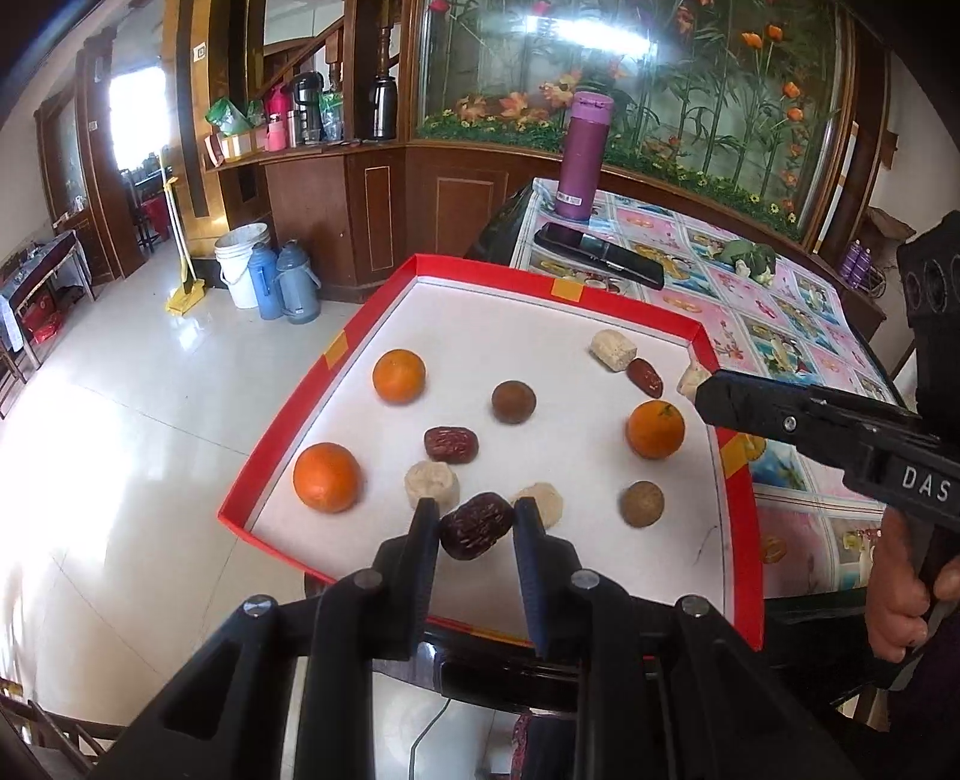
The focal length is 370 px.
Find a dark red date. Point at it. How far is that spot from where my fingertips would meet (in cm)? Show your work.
Where the fingertips would meet: pixel (474, 509), depth ~ 13.1 cm
Dark red date: pixel (471, 529), depth ~ 11.4 cm
Forward = object depth - fingertip depth = 11.4 - 13.1 = -1.7 cm
Right of the fingertips ~ -0.1 cm
Down from the fingertips ~ 0.2 cm
Total distance = sqrt(forward**2 + right**2 + down**2) = sqrt((-1.7)**2 + (-0.1)**2 + 0.2**2) = 1.7 cm
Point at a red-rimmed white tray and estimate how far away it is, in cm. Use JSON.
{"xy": [481, 326], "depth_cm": 27.8}
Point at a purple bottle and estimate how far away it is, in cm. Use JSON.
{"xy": [591, 112], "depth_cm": 38.6}
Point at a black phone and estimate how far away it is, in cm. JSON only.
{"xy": [561, 239], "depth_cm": 41.6}
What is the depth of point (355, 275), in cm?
151.0
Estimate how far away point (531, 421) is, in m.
0.217
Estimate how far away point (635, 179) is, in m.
1.078
